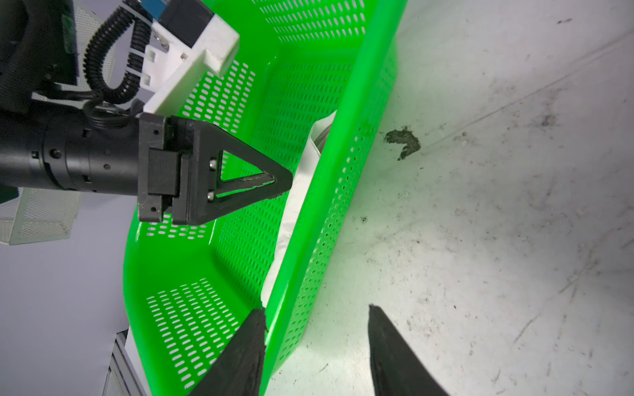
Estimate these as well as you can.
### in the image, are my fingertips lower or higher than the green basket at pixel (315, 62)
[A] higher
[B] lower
[B]

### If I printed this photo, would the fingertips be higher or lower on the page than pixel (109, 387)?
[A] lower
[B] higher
[B]

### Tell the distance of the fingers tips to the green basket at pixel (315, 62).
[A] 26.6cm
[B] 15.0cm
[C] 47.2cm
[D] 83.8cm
[A]

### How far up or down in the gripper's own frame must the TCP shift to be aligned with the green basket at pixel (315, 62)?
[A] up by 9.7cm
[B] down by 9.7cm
[A]

